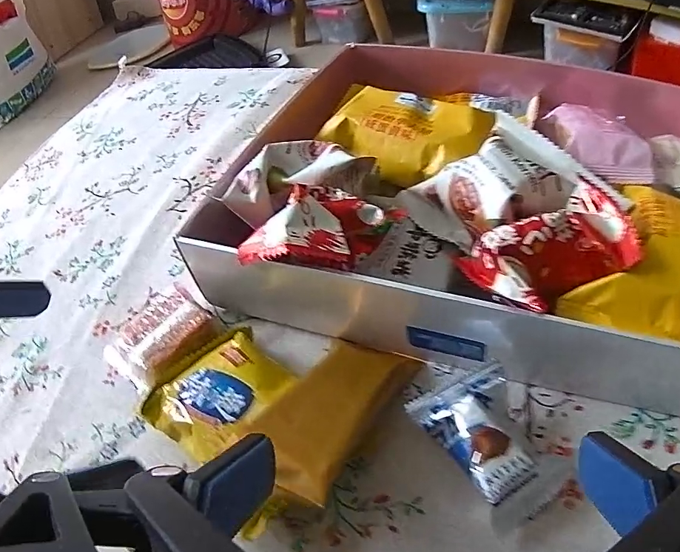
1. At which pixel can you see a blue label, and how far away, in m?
(217, 394), 0.21 m
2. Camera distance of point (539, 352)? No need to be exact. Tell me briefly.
Looks like 0.19 m.
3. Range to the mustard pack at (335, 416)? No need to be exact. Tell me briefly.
The depth is 0.19 m.
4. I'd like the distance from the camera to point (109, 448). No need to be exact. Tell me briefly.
Estimated at 0.23 m.
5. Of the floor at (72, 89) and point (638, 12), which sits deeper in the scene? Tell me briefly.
That's the floor at (72, 89).
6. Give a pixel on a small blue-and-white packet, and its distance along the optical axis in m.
(483, 445), 0.18 m
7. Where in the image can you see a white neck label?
I can't see the white neck label here.
